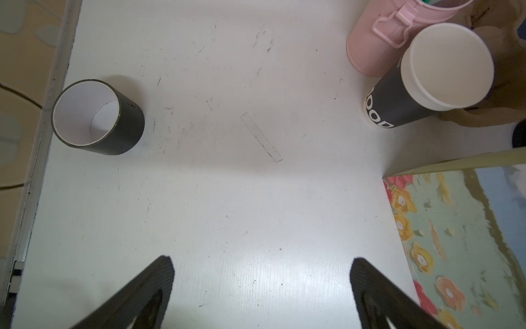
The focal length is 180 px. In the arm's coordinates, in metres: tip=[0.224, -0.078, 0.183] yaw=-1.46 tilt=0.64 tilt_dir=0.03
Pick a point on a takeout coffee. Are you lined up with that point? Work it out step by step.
Takeout coffee: pixel (444, 68)
Spot straight below the gripper: (253, 223)
Gap right in the image ≈ 0.196 m
Gap up in the image ≈ 0.158 m
Image right, in the arm's axes = (cos(yaw), sin(yaw)) = (cos(-1.46), sin(-1.46)) = (0.111, -0.994)
Image up, in the arm's axes = (-sin(yaw), cos(yaw)) = (0.994, 0.111)
Move = gap right × image right + gap up × image up = 0.196 × (0.111, -0.994) + 0.158 × (0.994, 0.111) = (0.179, -0.177) m
New position = tip + move = (0.224, -0.078) + (0.179, -0.177) = (0.403, -0.255) m
Distance to move = √(0.179² + (-0.177)²) = 0.252 m
Lined up (within 0.02 m)? 0.252 ≥ 0.02, so no
